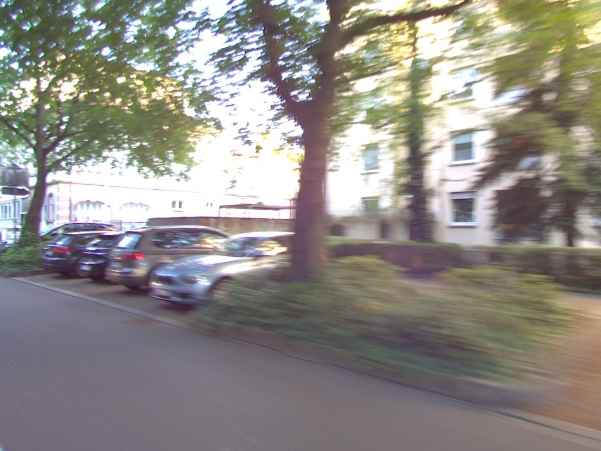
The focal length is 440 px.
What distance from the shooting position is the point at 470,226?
19.3m

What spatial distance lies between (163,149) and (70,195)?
2367 centimetres

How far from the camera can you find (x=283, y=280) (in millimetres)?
7870

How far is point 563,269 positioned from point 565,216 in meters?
3.95

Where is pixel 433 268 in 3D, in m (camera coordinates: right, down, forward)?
(3.66, 1.15, 11.93)

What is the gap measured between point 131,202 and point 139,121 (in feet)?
79.8

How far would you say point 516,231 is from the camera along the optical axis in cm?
1256

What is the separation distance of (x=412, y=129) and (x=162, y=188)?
27.9 m

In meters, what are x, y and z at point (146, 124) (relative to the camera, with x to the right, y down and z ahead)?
(-3.95, -2.53, 11.63)

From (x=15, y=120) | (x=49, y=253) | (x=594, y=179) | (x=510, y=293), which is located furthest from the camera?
(x=15, y=120)

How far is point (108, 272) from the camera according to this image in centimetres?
1060

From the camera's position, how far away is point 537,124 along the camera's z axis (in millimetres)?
11955

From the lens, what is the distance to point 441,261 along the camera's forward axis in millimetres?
11717

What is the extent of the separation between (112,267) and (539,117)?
11.8 m

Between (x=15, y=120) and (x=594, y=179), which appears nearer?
(x=594, y=179)

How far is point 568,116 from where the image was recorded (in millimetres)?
12415

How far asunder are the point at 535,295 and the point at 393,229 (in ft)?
51.1

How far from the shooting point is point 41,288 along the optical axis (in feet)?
40.3

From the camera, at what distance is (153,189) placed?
36.2 metres

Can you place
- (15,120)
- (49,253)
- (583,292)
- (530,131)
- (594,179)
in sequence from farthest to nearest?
(15,120), (49,253), (530,131), (594,179), (583,292)

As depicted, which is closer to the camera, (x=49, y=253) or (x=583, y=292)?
(x=583, y=292)

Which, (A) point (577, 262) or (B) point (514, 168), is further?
(B) point (514, 168)

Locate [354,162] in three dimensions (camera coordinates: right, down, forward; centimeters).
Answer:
(299, -336, 2386)
